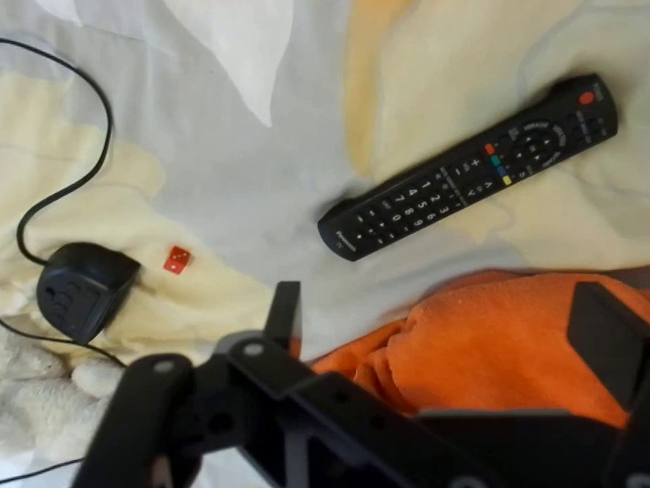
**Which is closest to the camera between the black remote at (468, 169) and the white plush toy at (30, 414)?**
The black remote

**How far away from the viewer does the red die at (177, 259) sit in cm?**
41.0 cm

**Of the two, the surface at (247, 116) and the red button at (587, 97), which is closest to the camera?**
The red button at (587, 97)

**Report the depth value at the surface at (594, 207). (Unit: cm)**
34.2 cm

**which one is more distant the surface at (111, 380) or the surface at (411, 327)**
The surface at (111, 380)

